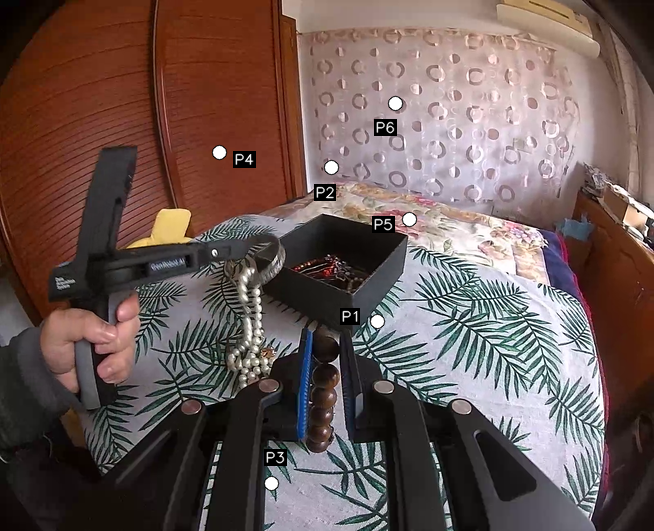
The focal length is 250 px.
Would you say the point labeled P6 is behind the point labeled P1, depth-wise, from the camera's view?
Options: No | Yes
Yes
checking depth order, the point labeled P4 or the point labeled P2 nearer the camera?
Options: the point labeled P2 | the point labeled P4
the point labeled P4
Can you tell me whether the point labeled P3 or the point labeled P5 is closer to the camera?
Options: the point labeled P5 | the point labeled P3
the point labeled P3
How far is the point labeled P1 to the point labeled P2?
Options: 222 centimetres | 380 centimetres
222 centimetres
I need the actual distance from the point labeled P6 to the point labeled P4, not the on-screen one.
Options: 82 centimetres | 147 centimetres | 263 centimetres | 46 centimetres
147 centimetres
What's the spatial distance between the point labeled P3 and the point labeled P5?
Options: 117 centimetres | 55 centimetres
117 centimetres
